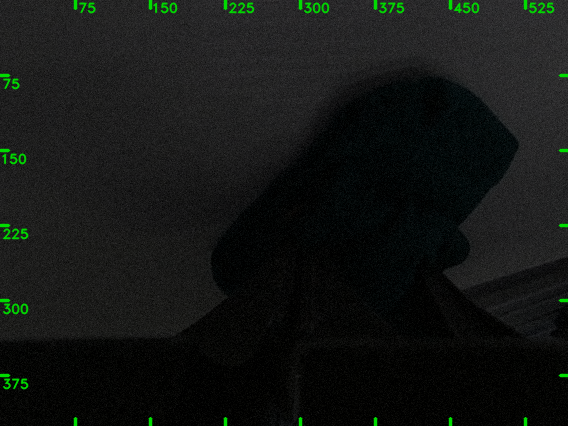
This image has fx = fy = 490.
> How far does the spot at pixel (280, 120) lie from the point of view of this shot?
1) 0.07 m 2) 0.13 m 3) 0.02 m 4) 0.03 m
2
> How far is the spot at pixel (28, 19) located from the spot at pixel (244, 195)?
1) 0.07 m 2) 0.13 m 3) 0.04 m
1
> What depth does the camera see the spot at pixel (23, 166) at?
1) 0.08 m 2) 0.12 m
2
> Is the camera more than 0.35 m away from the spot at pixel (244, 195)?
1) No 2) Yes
1
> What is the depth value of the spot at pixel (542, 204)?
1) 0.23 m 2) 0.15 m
1
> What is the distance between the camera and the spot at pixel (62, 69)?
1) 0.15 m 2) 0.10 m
2
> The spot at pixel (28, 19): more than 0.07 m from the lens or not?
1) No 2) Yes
2
